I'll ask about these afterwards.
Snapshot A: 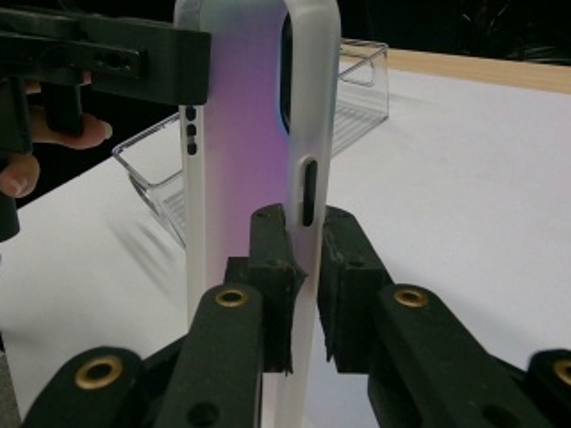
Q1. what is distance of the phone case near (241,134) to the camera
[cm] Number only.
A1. 11.5

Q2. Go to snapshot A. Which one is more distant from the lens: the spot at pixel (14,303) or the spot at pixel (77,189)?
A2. spot at pixel (77,189)

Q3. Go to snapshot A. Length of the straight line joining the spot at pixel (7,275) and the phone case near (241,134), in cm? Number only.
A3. 35.0

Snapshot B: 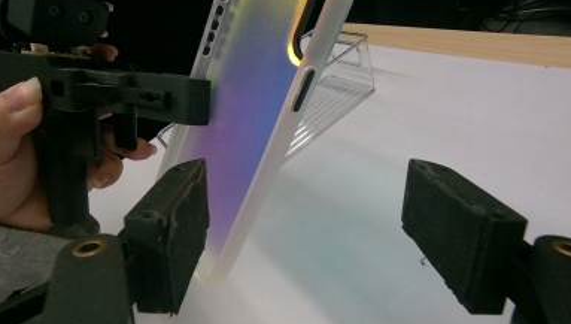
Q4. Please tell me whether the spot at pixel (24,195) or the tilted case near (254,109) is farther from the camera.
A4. spot at pixel (24,195)

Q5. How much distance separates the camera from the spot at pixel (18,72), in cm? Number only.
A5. 16.9

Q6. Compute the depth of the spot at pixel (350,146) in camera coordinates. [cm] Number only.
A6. 35.3

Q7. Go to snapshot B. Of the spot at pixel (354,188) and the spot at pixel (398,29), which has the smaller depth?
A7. spot at pixel (354,188)

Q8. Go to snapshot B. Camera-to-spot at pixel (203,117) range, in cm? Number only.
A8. 15.9

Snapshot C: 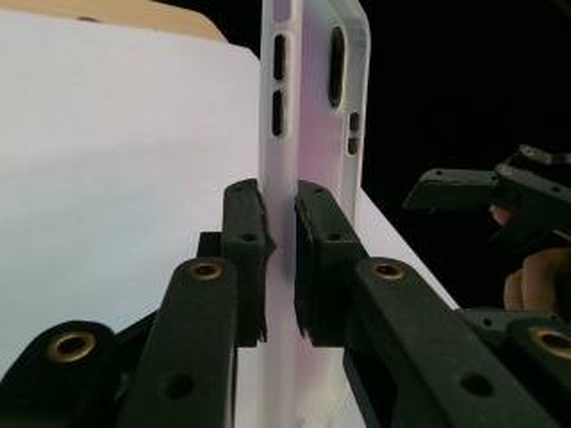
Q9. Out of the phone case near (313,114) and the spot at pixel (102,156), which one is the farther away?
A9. spot at pixel (102,156)

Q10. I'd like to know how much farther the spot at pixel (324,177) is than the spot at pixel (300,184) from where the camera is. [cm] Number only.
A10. 3.3

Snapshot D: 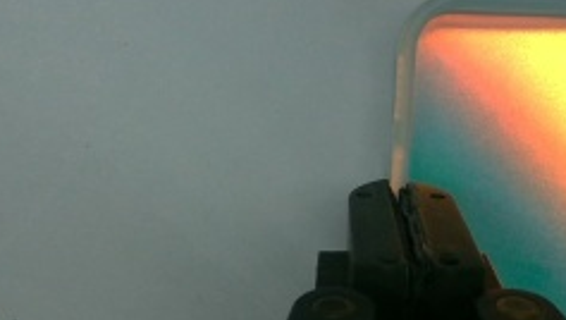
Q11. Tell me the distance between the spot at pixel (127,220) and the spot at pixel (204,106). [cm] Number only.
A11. 3.0

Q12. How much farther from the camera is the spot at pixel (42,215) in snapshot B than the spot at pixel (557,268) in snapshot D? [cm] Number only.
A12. 10.9

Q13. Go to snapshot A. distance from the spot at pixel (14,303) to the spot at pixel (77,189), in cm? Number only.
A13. 16.1

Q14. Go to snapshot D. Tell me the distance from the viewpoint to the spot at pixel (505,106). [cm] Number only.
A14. 10.6

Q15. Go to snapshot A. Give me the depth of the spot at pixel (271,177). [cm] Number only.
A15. 11.7

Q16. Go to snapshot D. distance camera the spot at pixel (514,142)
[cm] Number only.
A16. 10.6

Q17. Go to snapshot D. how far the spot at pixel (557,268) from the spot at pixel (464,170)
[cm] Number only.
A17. 2.9

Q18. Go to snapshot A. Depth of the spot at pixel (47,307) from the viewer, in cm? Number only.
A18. 30.6

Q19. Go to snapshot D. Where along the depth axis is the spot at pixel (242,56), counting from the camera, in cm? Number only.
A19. 11.5

